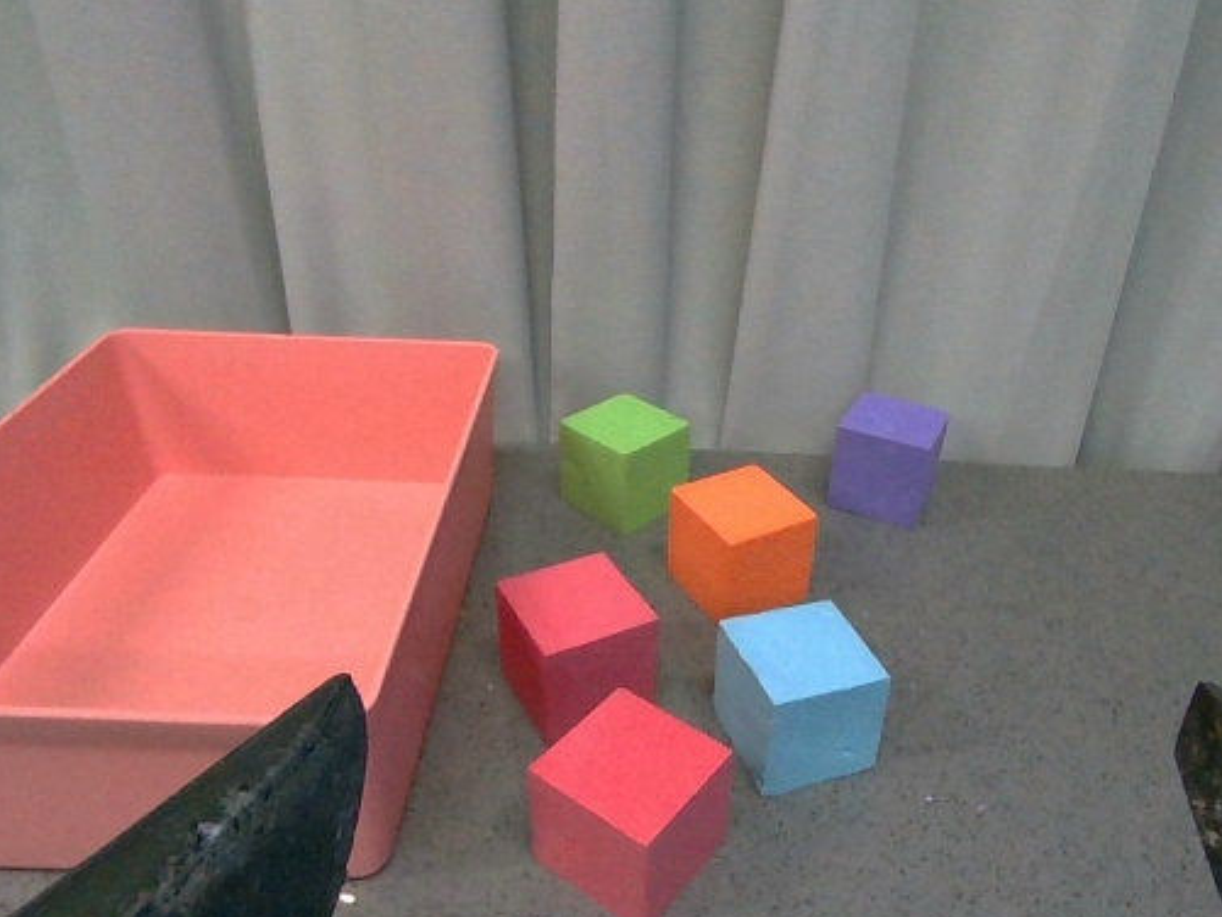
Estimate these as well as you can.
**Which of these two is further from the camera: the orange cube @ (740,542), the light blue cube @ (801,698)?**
the orange cube

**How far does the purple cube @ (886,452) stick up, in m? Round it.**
0.07 meters

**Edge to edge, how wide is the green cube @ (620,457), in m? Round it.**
0.08 meters

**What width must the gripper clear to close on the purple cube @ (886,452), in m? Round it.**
0.07 meters

